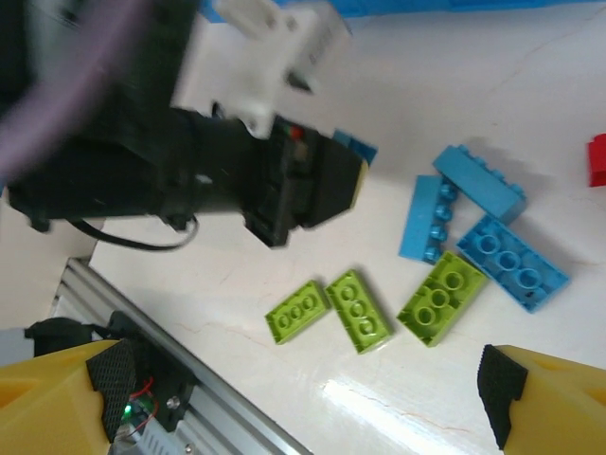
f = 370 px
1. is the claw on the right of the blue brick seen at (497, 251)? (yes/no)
no
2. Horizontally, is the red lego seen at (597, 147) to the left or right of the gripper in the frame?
right
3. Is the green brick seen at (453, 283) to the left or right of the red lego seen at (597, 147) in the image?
left
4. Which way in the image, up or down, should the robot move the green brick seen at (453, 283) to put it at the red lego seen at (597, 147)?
up
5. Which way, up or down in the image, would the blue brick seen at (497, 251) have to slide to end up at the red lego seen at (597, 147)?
up
